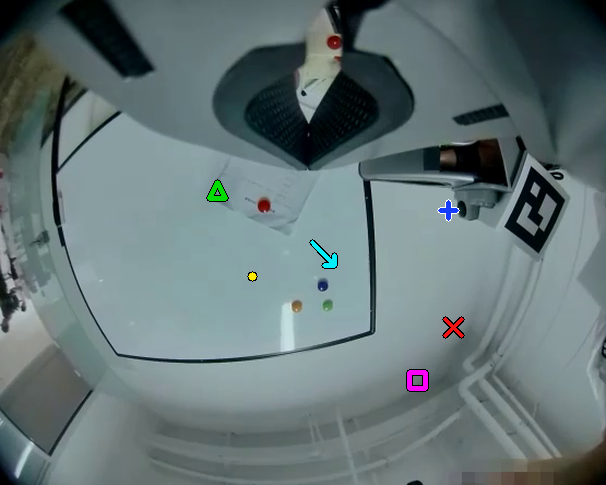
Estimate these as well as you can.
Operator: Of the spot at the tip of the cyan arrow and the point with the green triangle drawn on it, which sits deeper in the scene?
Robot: the spot at the tip of the cyan arrow
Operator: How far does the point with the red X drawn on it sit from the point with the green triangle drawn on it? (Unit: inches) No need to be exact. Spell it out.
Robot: forty-four inches
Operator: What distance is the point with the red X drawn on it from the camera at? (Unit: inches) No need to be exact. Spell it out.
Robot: twenty-three inches
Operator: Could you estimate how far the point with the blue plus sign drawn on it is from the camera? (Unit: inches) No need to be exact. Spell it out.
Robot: seventeen inches
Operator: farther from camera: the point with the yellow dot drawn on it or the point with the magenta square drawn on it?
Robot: the point with the magenta square drawn on it
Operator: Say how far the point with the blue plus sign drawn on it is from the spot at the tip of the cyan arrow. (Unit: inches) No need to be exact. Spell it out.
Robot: seventeen inches
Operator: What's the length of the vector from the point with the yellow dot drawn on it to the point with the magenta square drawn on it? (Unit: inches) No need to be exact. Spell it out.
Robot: forty-four inches
